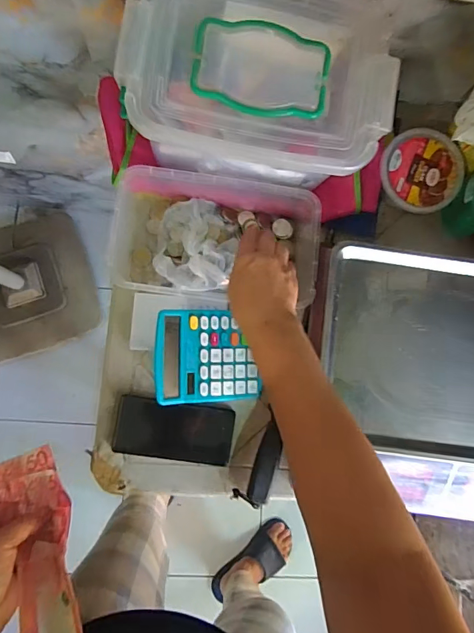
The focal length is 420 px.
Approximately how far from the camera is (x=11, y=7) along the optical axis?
510 mm

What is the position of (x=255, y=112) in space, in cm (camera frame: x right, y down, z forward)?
(1.8, -22.9, 45.2)

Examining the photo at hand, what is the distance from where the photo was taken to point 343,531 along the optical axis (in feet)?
1.086

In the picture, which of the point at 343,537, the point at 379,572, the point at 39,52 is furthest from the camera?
the point at 39,52

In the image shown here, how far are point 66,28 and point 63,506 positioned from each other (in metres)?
0.606

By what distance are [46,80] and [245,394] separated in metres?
0.590

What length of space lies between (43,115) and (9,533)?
692 mm

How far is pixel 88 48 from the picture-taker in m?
0.581

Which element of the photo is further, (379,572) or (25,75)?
(25,75)

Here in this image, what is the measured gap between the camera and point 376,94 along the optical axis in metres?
0.452

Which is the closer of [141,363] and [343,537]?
[343,537]

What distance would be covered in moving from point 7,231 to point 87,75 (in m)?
0.690

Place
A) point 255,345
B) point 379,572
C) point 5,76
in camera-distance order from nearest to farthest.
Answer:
point 379,572 → point 255,345 → point 5,76

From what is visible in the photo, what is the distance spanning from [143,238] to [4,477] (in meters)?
0.325

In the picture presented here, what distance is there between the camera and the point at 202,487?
557 mm

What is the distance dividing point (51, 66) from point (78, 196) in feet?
1.788

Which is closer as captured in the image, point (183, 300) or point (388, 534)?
point (388, 534)

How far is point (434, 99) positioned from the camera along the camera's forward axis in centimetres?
67.4

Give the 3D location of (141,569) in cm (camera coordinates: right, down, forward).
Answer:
(-13.9, 35.9, 62.2)

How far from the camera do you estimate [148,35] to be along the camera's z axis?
0.420m

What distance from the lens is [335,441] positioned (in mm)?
350

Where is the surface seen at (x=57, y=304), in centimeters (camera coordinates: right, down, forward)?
(-50.6, -4.2, 116.7)

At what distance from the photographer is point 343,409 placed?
1.185 ft
